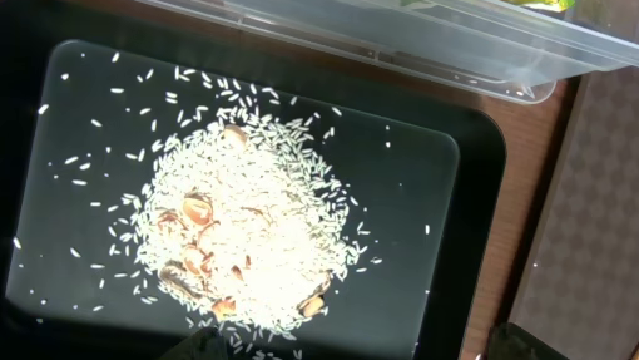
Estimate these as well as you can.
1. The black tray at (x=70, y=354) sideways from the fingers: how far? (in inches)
Left: 6.3 in
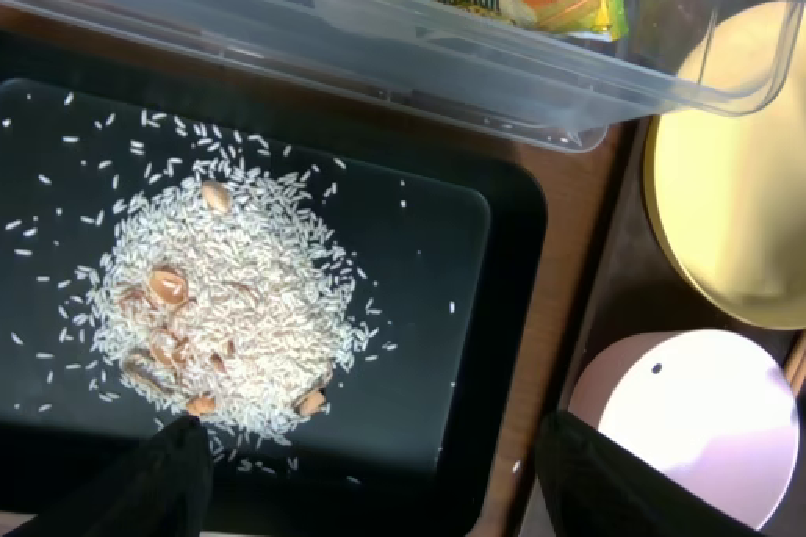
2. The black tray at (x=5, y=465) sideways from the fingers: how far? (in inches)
Left: 6.5 in
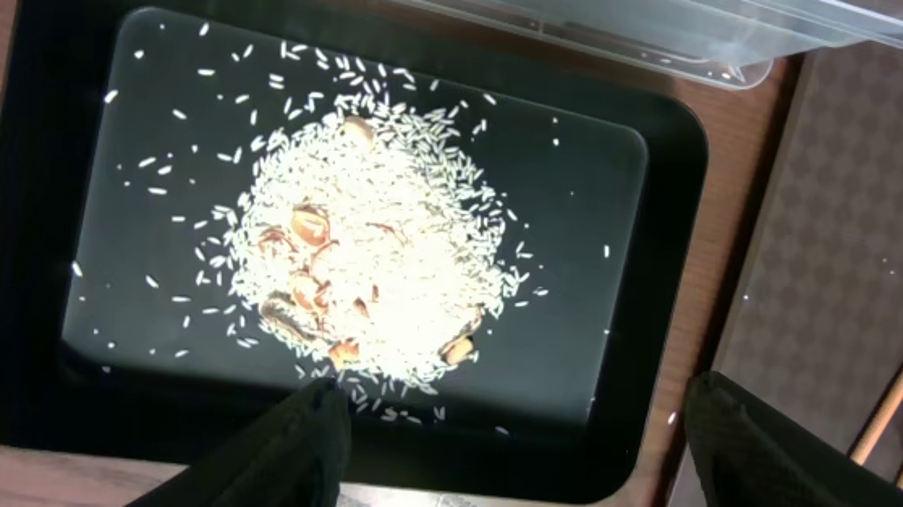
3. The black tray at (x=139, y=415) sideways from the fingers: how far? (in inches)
Left: 6.4 in
